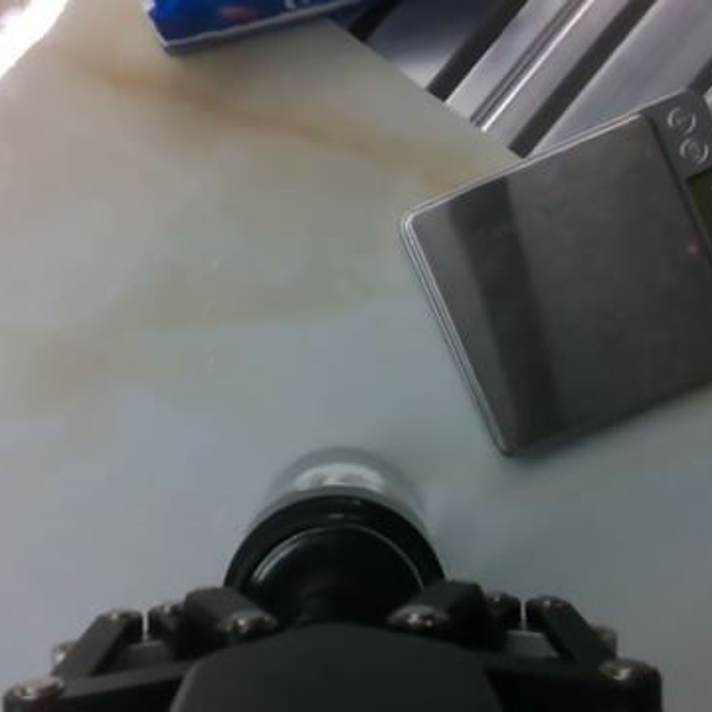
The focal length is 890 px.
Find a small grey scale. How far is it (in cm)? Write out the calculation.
Pixel: (602, 275)
Opposite edges: (546, 152), (655, 403)
Apparent size = √((655 − 546)² + (403 − 152)²) = 274 px
Actual size ≈ 10.4 cm
Distance = focal length × actual size ÷ apparent size = 890 × 10.4 ÷ 274 = 33.8 cm
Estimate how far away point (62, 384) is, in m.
0.355
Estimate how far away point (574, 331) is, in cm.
34.1
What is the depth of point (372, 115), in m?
0.354
